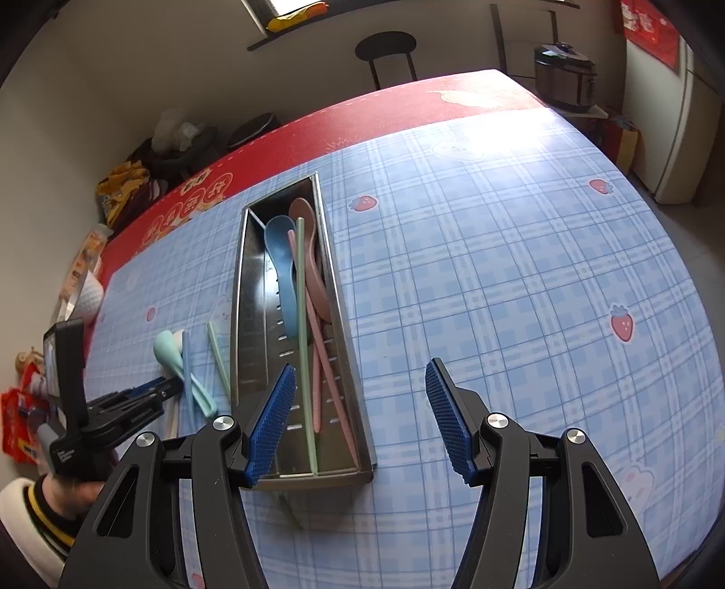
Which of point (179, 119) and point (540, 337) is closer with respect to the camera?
point (540, 337)

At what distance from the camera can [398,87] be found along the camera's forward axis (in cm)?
41.8

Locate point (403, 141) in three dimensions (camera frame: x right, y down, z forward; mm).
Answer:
(60, -208, 318)

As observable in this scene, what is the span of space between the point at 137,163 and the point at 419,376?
127.3 cm

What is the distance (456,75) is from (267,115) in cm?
88.5

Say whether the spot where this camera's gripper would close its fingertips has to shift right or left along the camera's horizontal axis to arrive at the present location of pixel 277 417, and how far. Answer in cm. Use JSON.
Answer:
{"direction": "left", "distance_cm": 3.0}

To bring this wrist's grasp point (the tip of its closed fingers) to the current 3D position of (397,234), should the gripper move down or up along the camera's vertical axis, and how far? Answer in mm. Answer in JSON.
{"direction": "up", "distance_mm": 97}

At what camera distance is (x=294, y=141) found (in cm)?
42.2

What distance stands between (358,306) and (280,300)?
6.7 cm

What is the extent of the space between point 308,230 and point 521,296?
0.20 metres

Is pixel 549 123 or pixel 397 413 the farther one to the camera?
pixel 549 123

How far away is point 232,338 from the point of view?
0.20 m

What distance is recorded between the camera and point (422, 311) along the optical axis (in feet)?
0.68

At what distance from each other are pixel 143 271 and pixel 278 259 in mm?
365

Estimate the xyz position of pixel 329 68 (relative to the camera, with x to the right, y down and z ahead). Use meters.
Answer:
(-0.114, -0.960, 0.857)

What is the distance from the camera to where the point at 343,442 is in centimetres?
17.9

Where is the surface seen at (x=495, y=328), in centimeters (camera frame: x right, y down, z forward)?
(9.8, 2.0, 18.1)

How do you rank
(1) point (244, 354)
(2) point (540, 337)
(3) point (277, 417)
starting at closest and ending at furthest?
(3) point (277, 417) < (2) point (540, 337) < (1) point (244, 354)

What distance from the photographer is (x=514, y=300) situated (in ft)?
0.61

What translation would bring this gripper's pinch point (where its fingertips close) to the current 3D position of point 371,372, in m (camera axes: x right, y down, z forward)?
(0.009, 0.015, 0.070)

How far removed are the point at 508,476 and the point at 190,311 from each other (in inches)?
13.89

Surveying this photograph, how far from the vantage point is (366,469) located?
0.430ft

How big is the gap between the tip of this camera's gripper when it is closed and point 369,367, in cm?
7.3

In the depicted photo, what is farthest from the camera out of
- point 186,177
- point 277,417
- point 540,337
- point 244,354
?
point 186,177

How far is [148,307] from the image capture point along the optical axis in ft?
1.16

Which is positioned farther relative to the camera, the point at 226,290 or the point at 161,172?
the point at 161,172

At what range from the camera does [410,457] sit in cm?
16.1
